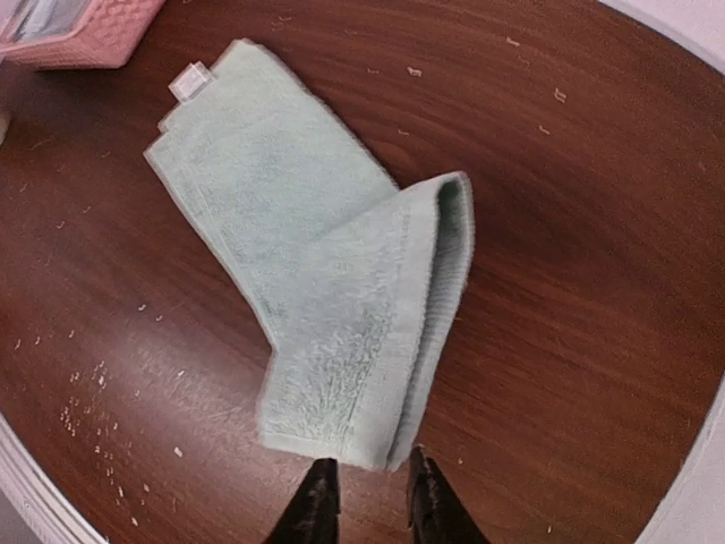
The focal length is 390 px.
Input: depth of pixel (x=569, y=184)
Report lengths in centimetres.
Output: about 24.0 cm
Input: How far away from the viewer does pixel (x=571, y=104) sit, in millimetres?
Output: about 245 mm
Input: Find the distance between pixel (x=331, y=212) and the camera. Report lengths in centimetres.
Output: about 26.0 cm
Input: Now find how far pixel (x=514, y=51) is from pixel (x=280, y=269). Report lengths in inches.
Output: about 9.8 in
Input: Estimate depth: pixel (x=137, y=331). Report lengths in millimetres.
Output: about 285 mm
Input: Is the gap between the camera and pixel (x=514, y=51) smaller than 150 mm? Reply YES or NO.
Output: NO
